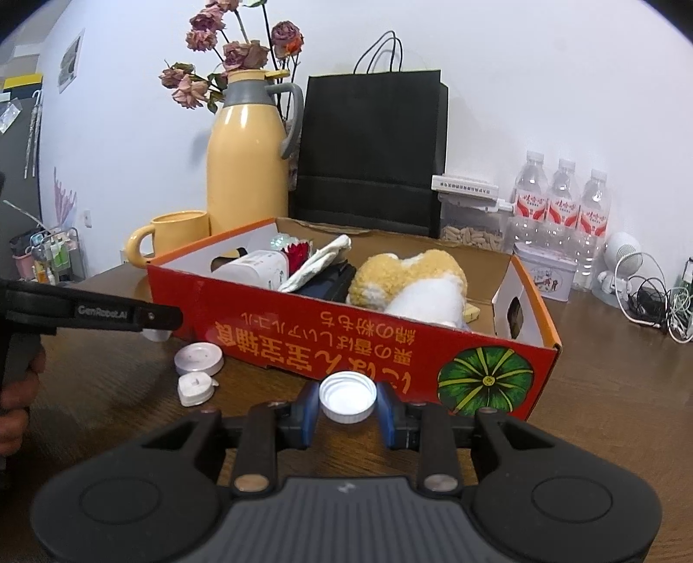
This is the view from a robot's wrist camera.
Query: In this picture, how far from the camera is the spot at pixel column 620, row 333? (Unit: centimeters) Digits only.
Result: 34.1
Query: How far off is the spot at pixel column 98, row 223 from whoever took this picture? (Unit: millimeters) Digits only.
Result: 1153
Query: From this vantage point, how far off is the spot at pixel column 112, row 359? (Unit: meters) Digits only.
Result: 0.235
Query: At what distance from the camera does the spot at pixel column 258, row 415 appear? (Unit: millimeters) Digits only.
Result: 86
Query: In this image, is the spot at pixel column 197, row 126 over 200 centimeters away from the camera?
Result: No
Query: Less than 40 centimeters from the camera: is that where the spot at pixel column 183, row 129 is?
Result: No
